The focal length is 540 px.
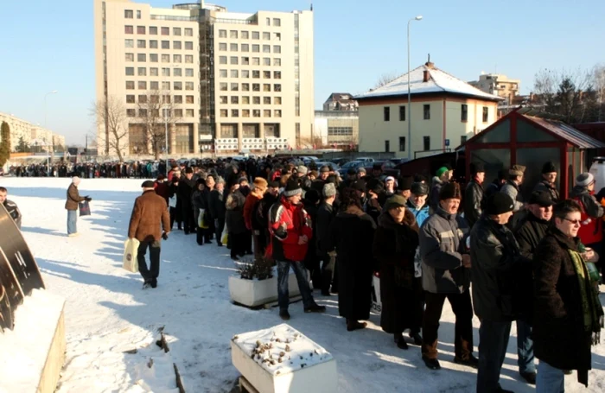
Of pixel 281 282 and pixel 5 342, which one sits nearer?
pixel 5 342

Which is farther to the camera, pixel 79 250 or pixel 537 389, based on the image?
pixel 79 250

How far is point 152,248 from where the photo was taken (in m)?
9.09

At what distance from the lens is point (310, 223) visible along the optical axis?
746cm

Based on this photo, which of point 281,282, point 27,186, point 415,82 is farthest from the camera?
point 415,82

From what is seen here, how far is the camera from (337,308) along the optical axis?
7684mm

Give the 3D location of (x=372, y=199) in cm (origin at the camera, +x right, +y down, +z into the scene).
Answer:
(106, 5, 809)

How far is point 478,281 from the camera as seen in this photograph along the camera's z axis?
178 inches

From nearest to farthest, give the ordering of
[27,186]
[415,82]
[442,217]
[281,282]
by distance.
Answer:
[442,217], [281,282], [27,186], [415,82]

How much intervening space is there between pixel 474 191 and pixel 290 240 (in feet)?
12.5

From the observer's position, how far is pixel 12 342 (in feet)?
14.0

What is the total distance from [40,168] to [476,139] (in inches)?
2028

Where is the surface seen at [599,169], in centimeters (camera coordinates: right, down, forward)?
(673, -61, 1214)

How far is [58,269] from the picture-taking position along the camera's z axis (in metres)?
10.9

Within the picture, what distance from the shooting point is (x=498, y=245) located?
14.3 ft

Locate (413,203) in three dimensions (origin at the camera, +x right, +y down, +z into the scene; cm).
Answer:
(136, 8, 658)

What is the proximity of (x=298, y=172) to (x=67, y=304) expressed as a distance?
682cm

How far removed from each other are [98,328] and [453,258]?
4808 mm

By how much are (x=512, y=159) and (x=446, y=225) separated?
966cm

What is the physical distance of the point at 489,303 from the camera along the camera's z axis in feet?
14.6

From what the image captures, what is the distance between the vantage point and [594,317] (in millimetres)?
3947

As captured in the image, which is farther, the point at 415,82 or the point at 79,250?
the point at 415,82

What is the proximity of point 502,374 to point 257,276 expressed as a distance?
3663 mm
